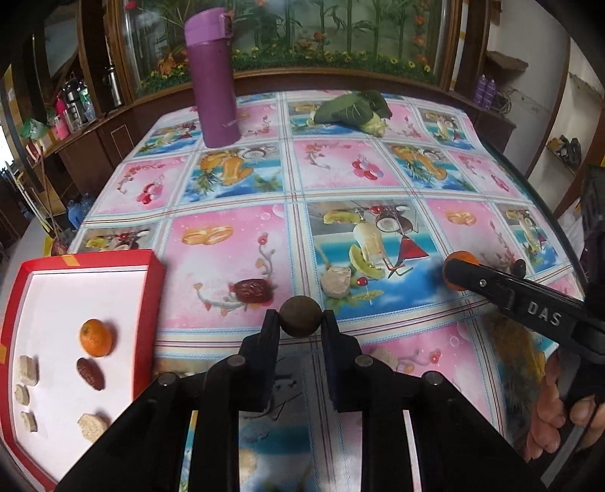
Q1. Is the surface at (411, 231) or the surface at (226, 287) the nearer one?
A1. the surface at (226, 287)

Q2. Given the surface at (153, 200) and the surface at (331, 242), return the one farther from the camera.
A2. the surface at (153, 200)

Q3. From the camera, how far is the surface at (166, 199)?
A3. 25 cm

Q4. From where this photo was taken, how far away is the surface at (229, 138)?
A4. 32 cm

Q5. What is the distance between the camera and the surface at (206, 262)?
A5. 20 cm

